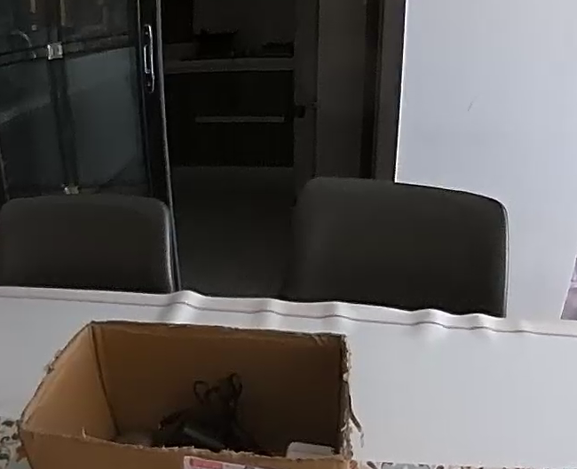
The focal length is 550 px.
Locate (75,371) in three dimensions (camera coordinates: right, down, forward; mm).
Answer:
(-187, 113, 441)

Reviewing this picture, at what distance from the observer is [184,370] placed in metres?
0.47

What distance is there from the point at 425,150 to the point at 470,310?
2.380 ft

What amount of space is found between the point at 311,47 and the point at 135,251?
3.586 ft

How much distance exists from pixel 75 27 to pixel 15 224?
99.5cm

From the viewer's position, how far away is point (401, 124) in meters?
1.50

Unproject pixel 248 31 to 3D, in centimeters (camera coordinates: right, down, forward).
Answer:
(-27.0, -137.2, 349.7)

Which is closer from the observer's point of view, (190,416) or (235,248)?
(190,416)

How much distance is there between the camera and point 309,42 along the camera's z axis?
1.70m

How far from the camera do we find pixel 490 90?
4.679ft

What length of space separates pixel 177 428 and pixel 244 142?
3245 millimetres

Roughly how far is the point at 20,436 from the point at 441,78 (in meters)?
1.38

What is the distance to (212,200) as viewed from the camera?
323.2 cm

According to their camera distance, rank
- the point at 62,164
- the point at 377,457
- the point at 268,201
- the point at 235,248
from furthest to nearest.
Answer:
the point at 268,201 → the point at 235,248 → the point at 62,164 → the point at 377,457

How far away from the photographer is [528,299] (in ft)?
5.48

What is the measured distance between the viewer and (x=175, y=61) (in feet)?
11.44

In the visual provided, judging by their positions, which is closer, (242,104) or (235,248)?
(235,248)

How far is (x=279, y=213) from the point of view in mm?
3047

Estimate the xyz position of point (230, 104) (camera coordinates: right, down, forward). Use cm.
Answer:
(-38.1, -86.4, 353.1)

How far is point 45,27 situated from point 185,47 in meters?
2.02

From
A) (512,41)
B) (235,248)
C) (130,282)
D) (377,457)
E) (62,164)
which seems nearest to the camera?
(377,457)

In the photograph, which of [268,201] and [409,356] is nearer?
[409,356]

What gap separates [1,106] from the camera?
1.75m
